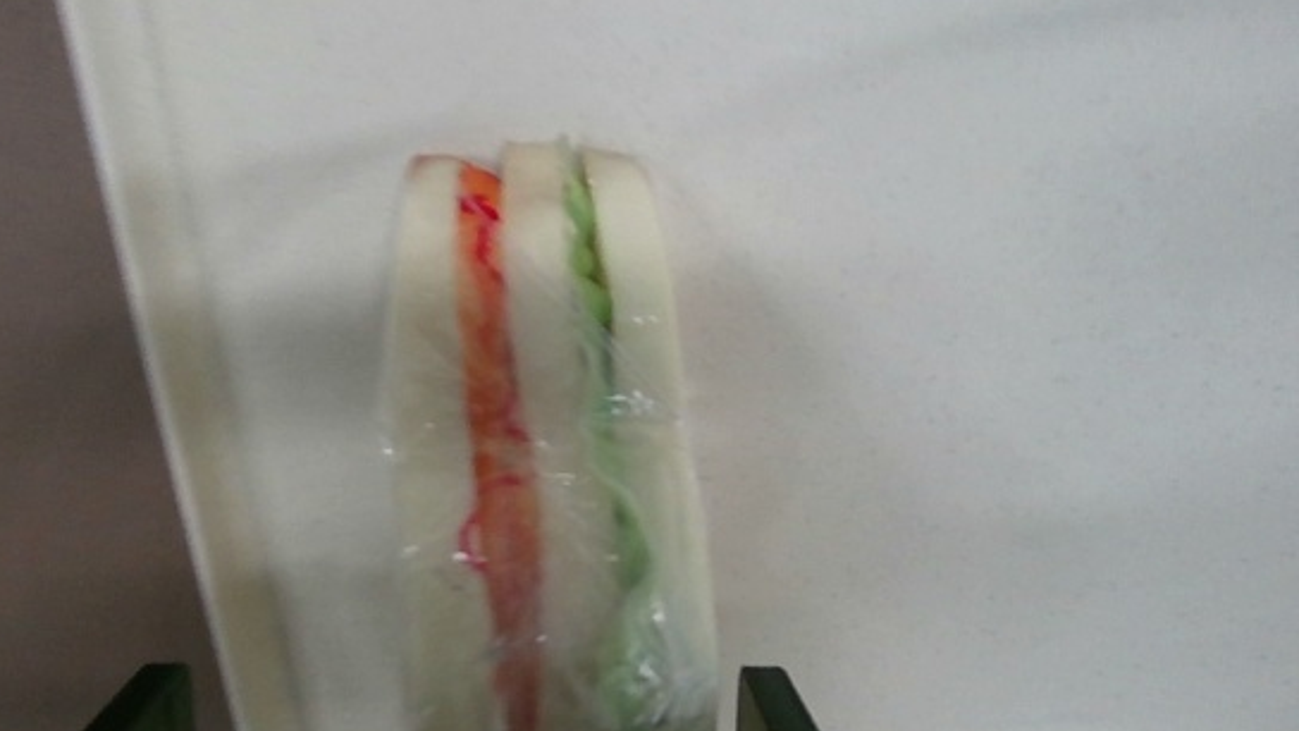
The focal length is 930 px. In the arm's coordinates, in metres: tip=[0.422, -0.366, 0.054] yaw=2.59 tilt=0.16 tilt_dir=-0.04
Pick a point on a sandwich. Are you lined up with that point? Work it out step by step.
Sandwich: pixel (548, 564)
Where the gripper would land: (472, 679)
Gap right in the image ≈ 0.016 m
Gap up in the image ≈ 0.031 m
Image right, in the arm's axes = (cos(yaw), sin(yaw)) = (cos(2.59), sin(2.59)) = (-0.852, 0.524)
Image up, in the arm's axes = (-sin(yaw), cos(yaw)) = (-0.524, -0.852)
Move = gap right · image right + gap up · image up = 0.016 · (-0.852, 0.524) + 0.031 · (-0.524, -0.852) = (-0.030, -0.018) m
Goal = tip + move = (0.422, -0.366) + (-0.030, -0.018) = (0.392, -0.384) m
Length of the move = √((-0.030)² + (-0.018)²) = 0.035 m
Lined up (within 0.02 m)? 0.035 ≥ 0.02, so no
